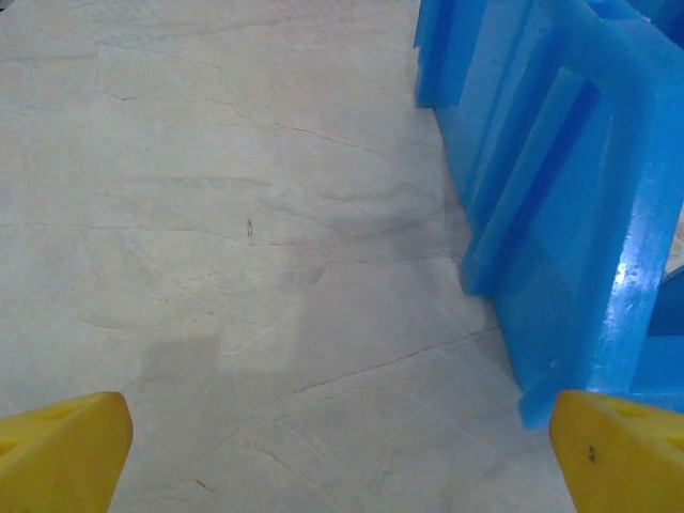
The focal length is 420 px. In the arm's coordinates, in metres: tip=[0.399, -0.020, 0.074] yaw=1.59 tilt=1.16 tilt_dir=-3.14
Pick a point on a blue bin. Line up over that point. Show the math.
Blue bin: pixel (554, 95)
Spot straight below the gripper: (330, 476)
Error right in the picture ~ 0.050 m
Error up in the picture ~ 0.062 m
Picture right, in the arm's axes = (cos(yaw), sin(yaw)) = (cos(1.59), sin(1.59)) = (-0.019, 1.000)
Picture up, in the arm's axes = (-sin(yaw), cos(yaw)) = (-1.000, -0.019)
Move = error right * picture right + error up * picture up = 0.050 * (-0.019, 1.000) + 0.062 * (-1.000, -0.019) = (-0.063, 0.049) m
New position = tip + move = (0.399, -0.020) + (-0.063, 0.049) = (0.336, 0.029) m
Length of the move = sqrt((-0.063)**2 + 0.049**2) = 0.080 m
Lined up before moving (within 0.02 m)? 0.080 >= 0.02, so no
